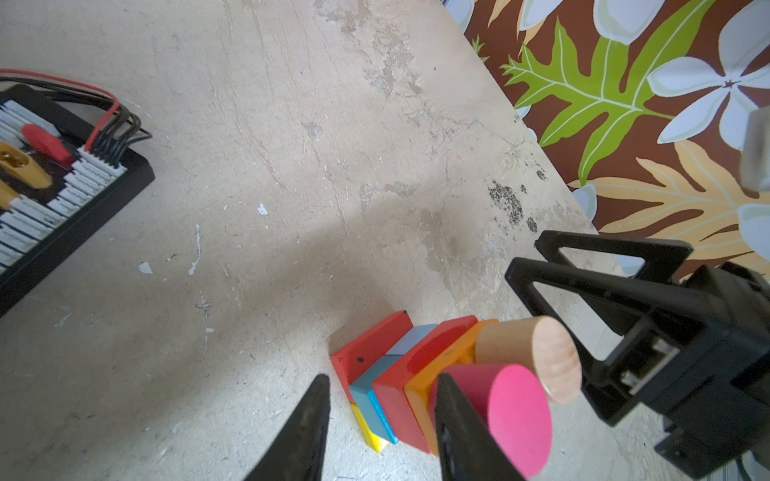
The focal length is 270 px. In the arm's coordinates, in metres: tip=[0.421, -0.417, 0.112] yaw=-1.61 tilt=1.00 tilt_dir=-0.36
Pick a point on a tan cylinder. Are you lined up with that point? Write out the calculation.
Tan cylinder: at (529, 354)
Where the gripper would land, going straight down: (315, 388)
Error right in the image: about 0.049 m
Error up in the image: about 0.011 m
Image right, in the arm's axes = (cos(yaw), sin(yaw)) = (cos(-1.61), sin(-1.61)) = (-0.039, -0.999)
Image up, in the arm's axes = (-sin(yaw), cos(yaw)) = (0.999, -0.039)
Move = error right * image right + error up * image up = 0.049 * (-0.039, -0.999) + 0.011 * (0.999, -0.039) = (0.009, -0.049) m
New position = tip + move = (0.421, -0.417) + (0.009, -0.049) = (0.430, -0.466) m
Distance to move = sqrt(0.009^2 + (-0.049)^2) = 0.050 m
Lined up (within 0.02 m)? 0.050 >= 0.02, so no
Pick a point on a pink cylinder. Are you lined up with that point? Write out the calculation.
Pink cylinder: at (516, 416)
Where the gripper would land, going straight down: (315, 388)
Error right in the image: about 0.034 m
Error up in the image: about -0.006 m
Image right, in the arm's axes = (cos(yaw), sin(yaw)) = (cos(-1.61), sin(-1.61)) = (-0.039, -0.999)
Image up, in the arm's axes = (-sin(yaw), cos(yaw)) = (0.999, -0.039)
Move = error right * image right + error up * image up = 0.034 * (-0.039, -0.999) + (-0.006) * (0.999, -0.039) = (-0.007, -0.034) m
New position = tip + move = (0.421, -0.417) + (-0.007, -0.034) = (0.414, -0.451) m
Distance to move = sqrt((-0.007)^2 + (-0.034)^2) = 0.035 m
Lined up (within 0.02 m)? 0.035 >= 0.02, so no
